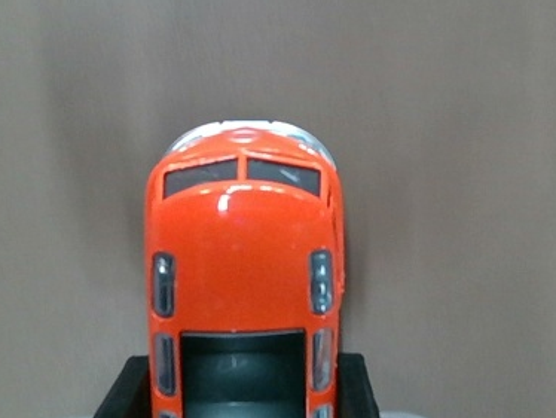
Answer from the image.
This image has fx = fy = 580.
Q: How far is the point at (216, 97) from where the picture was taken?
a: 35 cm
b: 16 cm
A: b
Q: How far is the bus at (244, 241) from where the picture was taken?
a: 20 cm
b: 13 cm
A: b
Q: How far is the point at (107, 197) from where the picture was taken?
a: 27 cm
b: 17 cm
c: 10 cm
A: b
